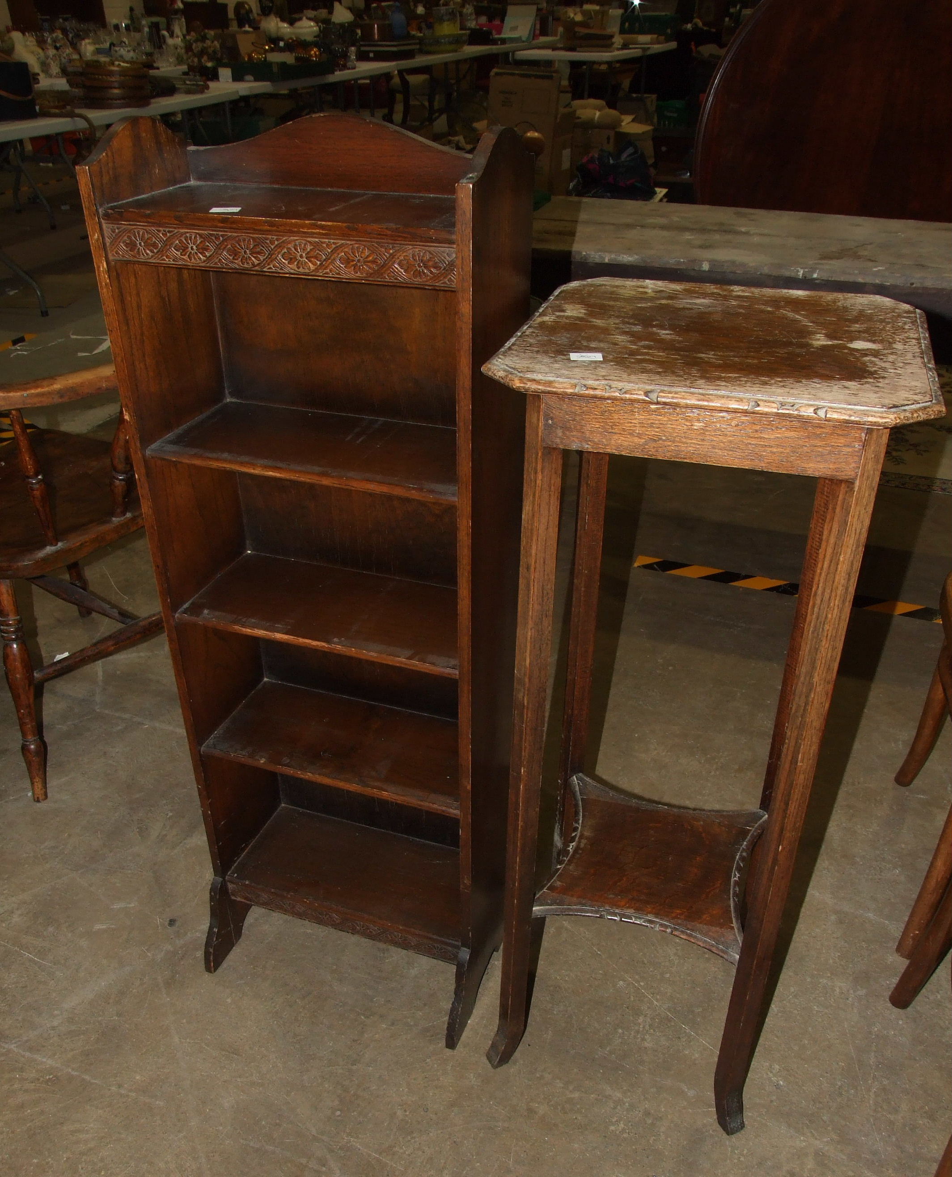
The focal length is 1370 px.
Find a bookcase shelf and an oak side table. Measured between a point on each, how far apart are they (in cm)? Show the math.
Bookcase shelf: at (332, 510), depth ≈ 181.2 cm
Oak side table: at (719, 419), depth ≈ 138.0 cm
Gap in the image plane ≈ 43.9 cm
Depth gap = 181.2 − 138.0 = 43.2 cm
Straight-line distance = √(gap in the image plane² + depth gap²) = √(43.9² + 43.2²) = 61.6 cm
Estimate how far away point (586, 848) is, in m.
1.799
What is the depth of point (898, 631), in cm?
255.1
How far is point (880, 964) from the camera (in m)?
1.916
